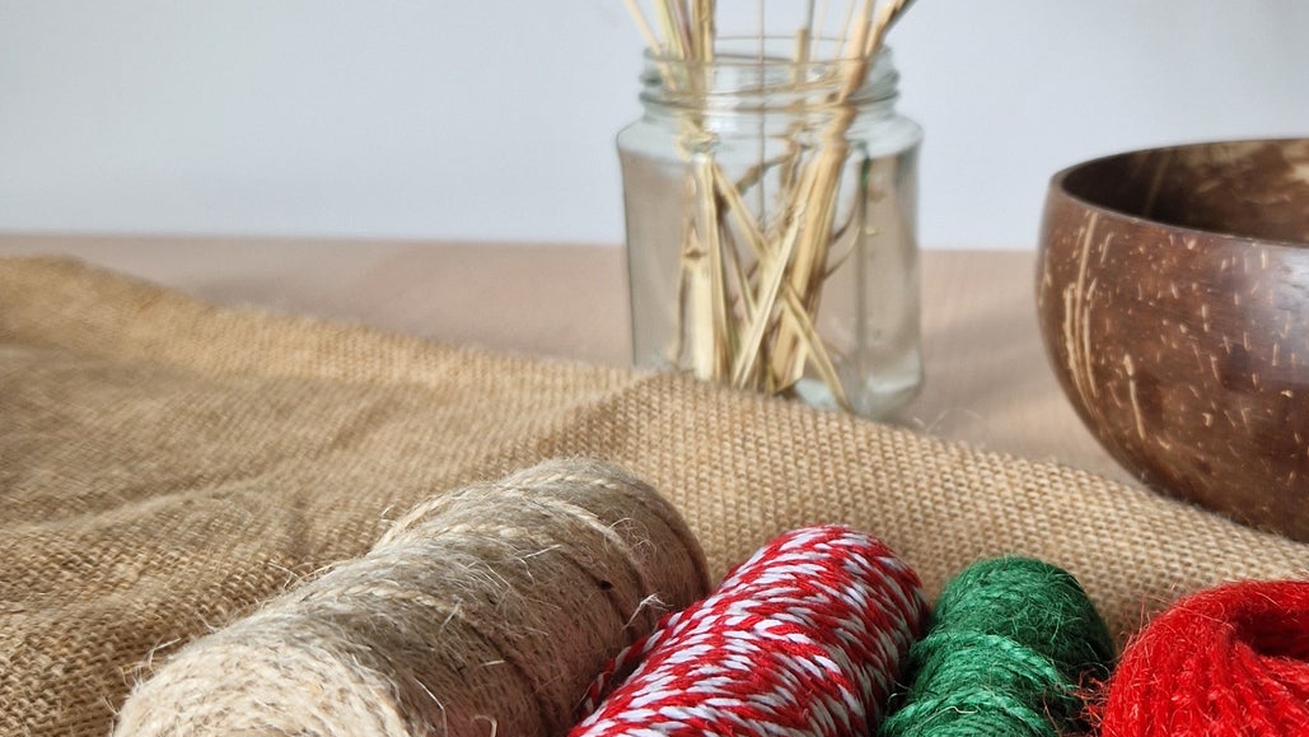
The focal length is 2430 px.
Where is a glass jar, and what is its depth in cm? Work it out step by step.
Pixel: (775, 225)
Edges: (721, 49), (835, 402)
Span in the image = √((835 − 721)² + (402 − 49)²) = 371 px
Physical span ≈ 9.2 cm
Distance from the camera = focal length × physical span ÷ span in the image = 2430 × 9.2 ÷ 371 = 60.3 cm
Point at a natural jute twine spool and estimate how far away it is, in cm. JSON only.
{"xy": [383, 721], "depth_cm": 34.4}
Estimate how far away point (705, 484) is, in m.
0.53
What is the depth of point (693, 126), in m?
0.59
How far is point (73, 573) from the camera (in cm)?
46.8
